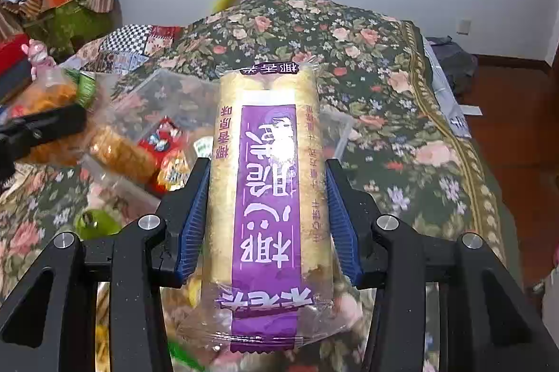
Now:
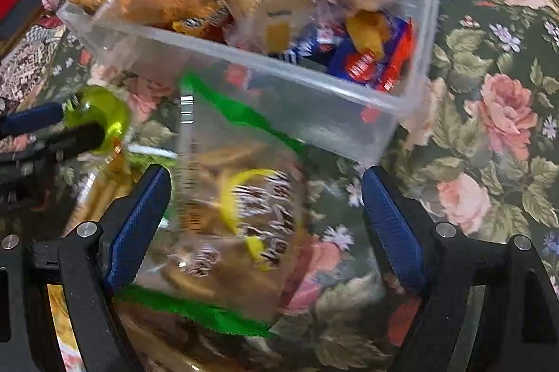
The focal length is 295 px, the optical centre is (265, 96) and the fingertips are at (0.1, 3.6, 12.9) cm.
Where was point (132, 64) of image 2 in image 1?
[123, 192]
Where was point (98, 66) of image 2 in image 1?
[95, 185]
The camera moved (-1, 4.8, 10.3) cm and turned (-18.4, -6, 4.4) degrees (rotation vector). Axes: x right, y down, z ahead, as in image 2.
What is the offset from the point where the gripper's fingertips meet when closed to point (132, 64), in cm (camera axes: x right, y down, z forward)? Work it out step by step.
Match in image 1: (123, 192)
Lens distortion: too large to triangulate
Estimated depth ≈ 20.6 cm
Right of the camera ≈ -10.0 cm
Down from the camera ≈ -2.4 cm
Offset = (right, down, depth) - fingertips = (-10.0, -2.4, 20.6) - (0.1, 3.6, 12.9) = (-10.1, -6.0, 7.7) cm
Between the fingers? no
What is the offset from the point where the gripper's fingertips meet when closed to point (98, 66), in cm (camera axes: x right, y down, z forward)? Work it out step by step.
Match in image 1: (95, 185)
Lens distortion: too large to triangulate
Estimated depth ≈ 25.6 cm
Right of the camera ≈ -16.4 cm
Down from the camera ≈ -2.9 cm
Offset = (right, down, depth) - fingertips = (-16.4, -2.9, 25.6) - (0.1, 3.6, 12.9) = (-16.5, -6.5, 12.7) cm
Between the fingers? no
